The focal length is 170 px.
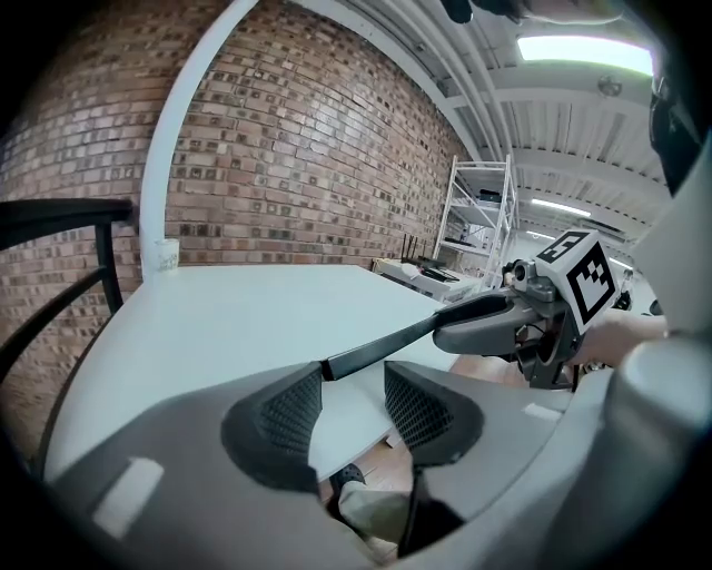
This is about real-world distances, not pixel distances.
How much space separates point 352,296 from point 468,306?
0.307 metres

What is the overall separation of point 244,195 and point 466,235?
229.3 centimetres

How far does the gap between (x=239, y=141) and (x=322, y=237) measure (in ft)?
2.114

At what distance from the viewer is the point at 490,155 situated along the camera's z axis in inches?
94.66

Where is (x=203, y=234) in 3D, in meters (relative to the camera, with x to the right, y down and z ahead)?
(-0.671, -0.211, 0.574)

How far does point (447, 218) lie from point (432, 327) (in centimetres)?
223.7

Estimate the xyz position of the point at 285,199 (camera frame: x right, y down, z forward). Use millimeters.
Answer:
(-354, -412, 756)

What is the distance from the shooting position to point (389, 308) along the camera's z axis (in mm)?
423

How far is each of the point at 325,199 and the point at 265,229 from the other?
369 mm

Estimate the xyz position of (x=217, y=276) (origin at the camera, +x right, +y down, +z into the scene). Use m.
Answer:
(-0.382, -0.016, 0.388)

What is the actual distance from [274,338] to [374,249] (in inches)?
44.16

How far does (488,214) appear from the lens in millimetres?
1496

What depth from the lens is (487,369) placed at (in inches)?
55.09

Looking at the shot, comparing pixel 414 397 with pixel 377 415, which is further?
pixel 377 415

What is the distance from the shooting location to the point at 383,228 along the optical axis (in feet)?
4.137

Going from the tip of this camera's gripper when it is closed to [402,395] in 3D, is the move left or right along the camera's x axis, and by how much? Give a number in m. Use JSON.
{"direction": "right", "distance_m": 0.020}

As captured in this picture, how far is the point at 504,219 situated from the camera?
152.8cm

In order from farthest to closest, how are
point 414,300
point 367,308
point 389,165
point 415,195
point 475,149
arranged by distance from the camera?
point 475,149
point 415,195
point 389,165
point 414,300
point 367,308

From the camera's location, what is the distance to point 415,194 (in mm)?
1382

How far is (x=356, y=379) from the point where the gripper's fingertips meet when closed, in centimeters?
9.3

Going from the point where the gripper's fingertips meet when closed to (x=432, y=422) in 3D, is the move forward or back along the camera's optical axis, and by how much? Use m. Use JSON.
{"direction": "back", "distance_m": 0.043}

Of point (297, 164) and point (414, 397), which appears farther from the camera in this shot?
point (297, 164)

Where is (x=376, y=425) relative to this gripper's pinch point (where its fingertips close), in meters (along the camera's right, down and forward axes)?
(0.011, 0.083, 0.022)

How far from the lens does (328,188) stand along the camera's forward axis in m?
0.876

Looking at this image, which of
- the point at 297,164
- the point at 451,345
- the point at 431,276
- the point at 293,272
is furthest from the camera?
the point at 431,276

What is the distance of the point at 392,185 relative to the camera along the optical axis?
3.837ft

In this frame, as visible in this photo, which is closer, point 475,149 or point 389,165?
point 389,165
